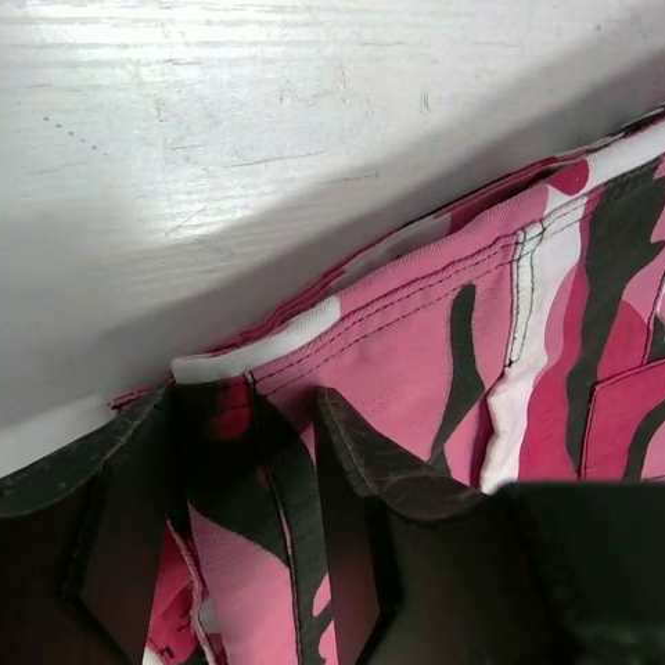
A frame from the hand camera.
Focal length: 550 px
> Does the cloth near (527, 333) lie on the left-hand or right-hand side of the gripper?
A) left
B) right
B)
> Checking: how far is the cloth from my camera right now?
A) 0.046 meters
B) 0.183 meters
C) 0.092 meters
B)
